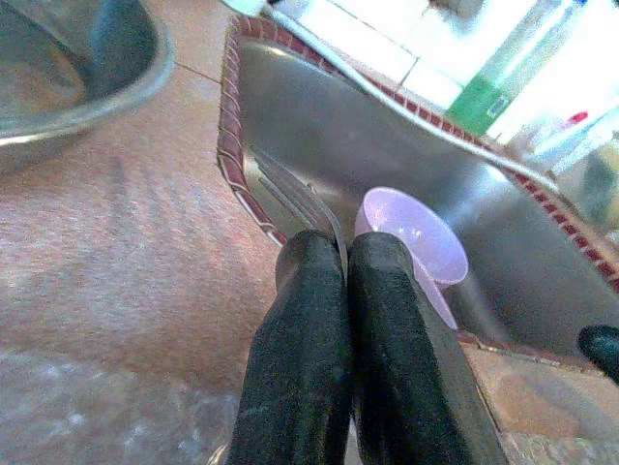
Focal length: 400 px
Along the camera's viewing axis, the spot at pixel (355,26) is 453mm out.
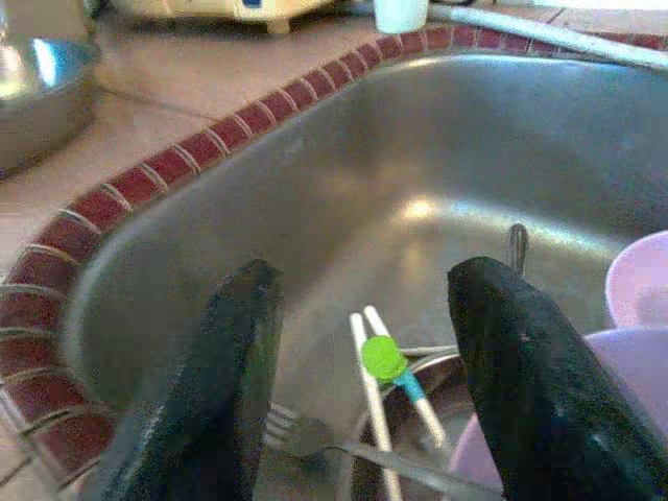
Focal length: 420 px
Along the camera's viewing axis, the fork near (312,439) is 235mm out.
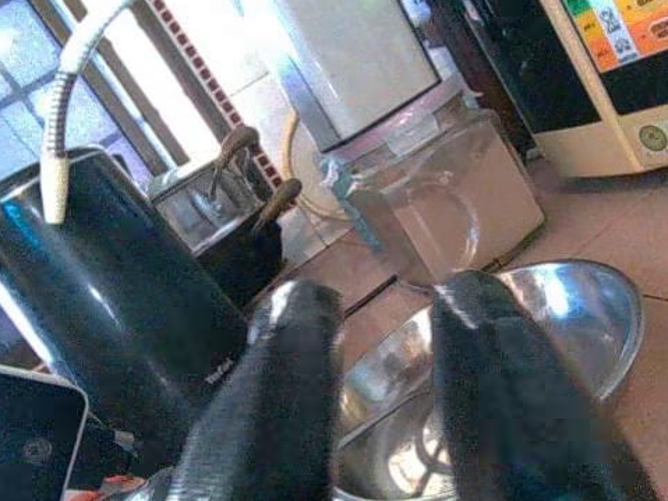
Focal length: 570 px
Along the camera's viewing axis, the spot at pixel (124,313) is 433mm out.
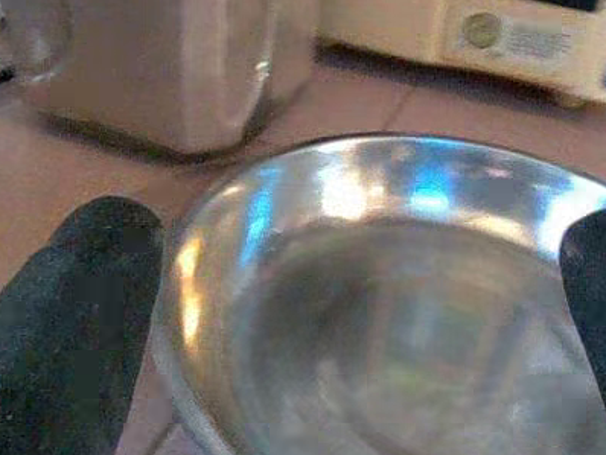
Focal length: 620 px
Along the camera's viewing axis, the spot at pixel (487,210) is 233mm out.
